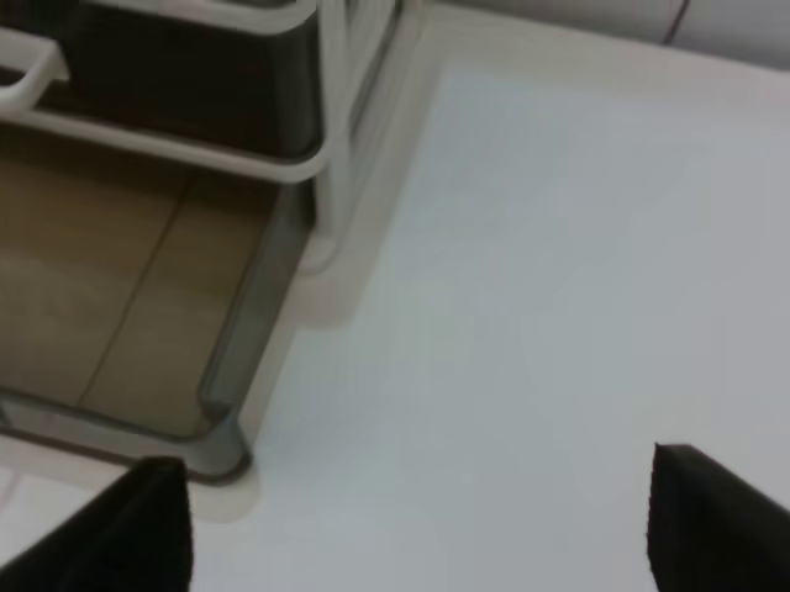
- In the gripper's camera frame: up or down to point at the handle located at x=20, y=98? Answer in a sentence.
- In the wrist camera image, pointing straight at the handle located at x=20, y=98 requires the gripper to move up.
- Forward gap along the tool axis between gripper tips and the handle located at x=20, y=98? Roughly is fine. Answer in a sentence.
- The axial distance from the jaws to the handle located at x=20, y=98 is 0.24 m.
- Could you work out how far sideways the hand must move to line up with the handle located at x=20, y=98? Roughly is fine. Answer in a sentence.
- The lateral move that lines the hand up with the handle located at x=20, y=98 is 0.17 m left.
